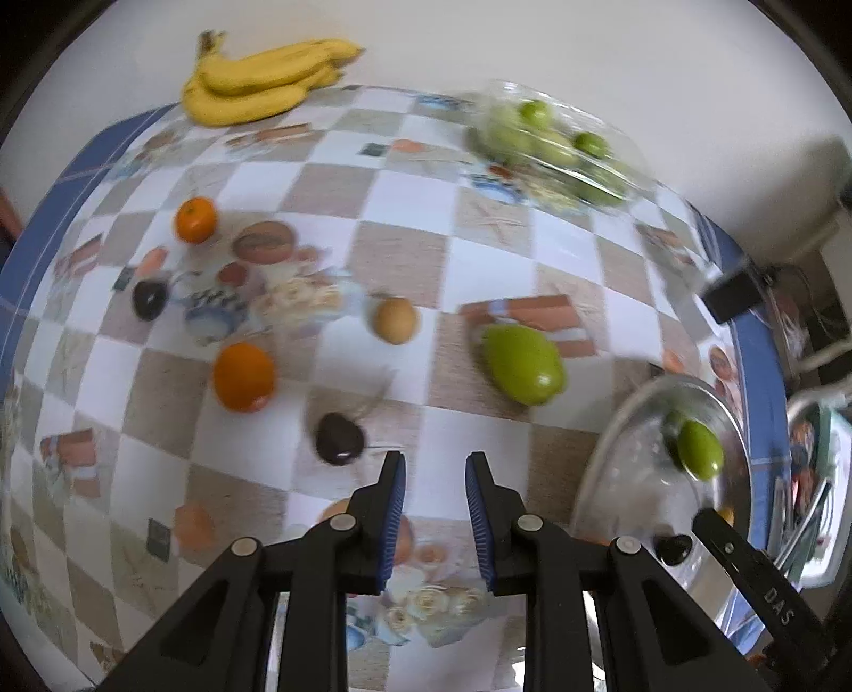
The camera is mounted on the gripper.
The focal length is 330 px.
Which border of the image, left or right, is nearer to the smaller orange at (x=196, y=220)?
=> left
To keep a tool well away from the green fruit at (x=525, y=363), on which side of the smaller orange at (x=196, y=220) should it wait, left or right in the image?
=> left
